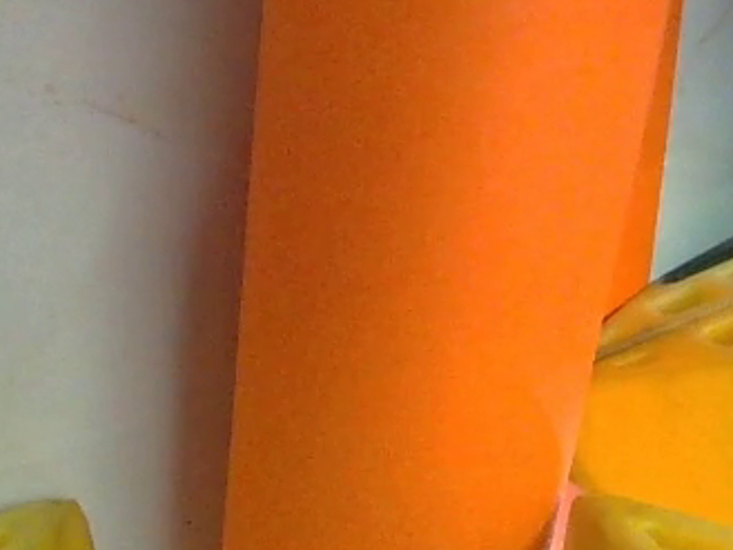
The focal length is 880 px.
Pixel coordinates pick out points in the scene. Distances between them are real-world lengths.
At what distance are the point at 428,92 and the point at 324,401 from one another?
0.031 metres

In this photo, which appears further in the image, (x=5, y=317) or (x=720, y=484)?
(x=720, y=484)

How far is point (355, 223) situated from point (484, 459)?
0.029m

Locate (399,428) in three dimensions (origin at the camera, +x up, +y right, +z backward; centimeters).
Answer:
(-1.5, 0.3, -8.7)

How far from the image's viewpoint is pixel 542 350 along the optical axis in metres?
0.091

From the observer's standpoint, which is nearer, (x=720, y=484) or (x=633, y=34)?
(x=633, y=34)

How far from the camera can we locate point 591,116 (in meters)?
0.085

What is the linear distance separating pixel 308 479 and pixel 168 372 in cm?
2.0

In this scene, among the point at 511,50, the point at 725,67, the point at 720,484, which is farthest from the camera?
the point at 725,67

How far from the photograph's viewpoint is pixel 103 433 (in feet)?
0.305

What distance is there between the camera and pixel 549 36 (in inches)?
3.07

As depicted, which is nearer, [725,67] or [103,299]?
[103,299]

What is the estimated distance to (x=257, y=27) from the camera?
0.300 feet

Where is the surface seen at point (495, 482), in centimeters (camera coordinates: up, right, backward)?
(-2.1, 1.3, -9.3)

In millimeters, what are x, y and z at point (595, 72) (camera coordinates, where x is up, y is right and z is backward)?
(19, 21, -83)

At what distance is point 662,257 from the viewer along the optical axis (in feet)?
0.516

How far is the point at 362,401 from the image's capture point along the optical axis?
0.281 ft

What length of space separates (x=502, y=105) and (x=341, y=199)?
0.017 metres

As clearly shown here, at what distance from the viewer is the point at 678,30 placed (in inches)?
5.58

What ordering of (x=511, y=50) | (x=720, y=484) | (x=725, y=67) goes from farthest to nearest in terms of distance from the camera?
1. (x=725, y=67)
2. (x=720, y=484)
3. (x=511, y=50)

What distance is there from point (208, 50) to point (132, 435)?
0.139ft

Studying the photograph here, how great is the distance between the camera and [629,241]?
0.147m

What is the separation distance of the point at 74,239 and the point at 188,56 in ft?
0.071
